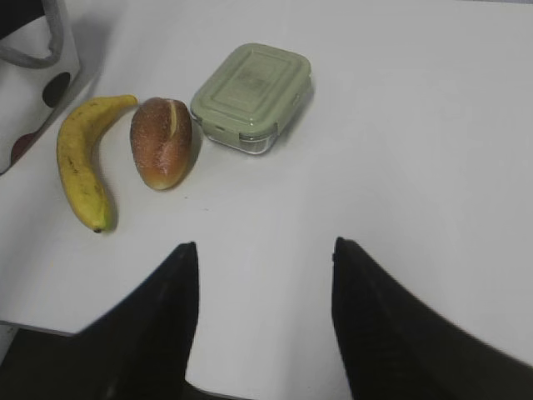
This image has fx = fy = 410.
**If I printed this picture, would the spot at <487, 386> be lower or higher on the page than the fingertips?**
The spot at <487, 386> is lower in the picture.

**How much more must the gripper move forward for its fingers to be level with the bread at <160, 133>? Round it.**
Estimated 31cm.

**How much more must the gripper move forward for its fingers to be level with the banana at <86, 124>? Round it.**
Estimated 36cm.

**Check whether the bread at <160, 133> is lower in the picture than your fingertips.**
No.

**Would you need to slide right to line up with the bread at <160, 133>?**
No.

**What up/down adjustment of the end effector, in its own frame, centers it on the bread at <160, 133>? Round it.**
The gripper should go 5cm down.

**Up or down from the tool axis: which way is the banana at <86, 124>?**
It's down in the gripper's frame.

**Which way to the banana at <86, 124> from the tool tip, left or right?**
The answer is left.

